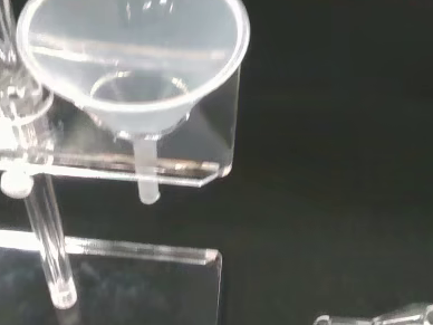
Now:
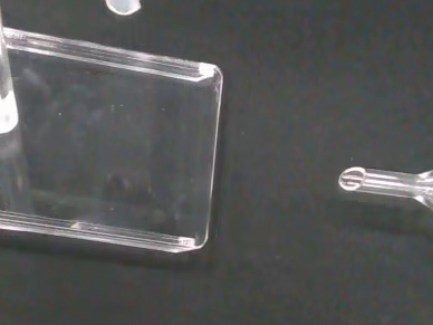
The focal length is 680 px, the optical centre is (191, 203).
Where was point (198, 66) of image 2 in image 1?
[204, 252]
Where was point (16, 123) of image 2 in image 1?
[75, 300]
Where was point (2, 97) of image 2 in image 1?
[65, 283]
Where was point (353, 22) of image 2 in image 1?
[320, 213]
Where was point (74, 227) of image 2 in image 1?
out of view
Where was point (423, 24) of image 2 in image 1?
[374, 210]
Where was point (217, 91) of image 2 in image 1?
[218, 268]
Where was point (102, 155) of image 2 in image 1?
[135, 319]
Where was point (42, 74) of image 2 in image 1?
[94, 266]
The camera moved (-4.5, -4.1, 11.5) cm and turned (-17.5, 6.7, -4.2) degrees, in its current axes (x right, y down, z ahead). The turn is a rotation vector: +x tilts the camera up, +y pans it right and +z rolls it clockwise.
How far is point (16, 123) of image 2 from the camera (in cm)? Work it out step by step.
Match in image 1: (75, 300)
Lens distortion: small
Corrected for the turn = (75, 300) rotated by (17.5, -6.7, 4.2) degrees = (-10, 78)
Shift in y = 78 - 123 = -45 px
Pixels from centre = 78 - 203 = -125 px
Depth = (focal length · move down - pixels from centre · move ahead) / shift = (680 · (-4.1) - (-125) · 11.5) / (-45) = (-2788 - (-1437.5)) / (-45) = -1350.5 / (-45) = 30.0 cm
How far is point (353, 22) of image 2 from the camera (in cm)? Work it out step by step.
Match in image 1: (320, 213)
Lens distortion: small
Corrected for the turn = (320, 213) rotated by (17.5, -6.7, 4.2) degrees = (249, 8)
Shift in x = 249 - 353 = -104 px
Pixels from centre = 249 - 191 = 58 px
Depth = (focal length · move right - pixels from centre · move ahead) / shift = (680 · (-4.5) - 58 · 11.5) / (-104) = (-3060 - 667) / (-104) = -3727 / (-104) = 35.8 cm
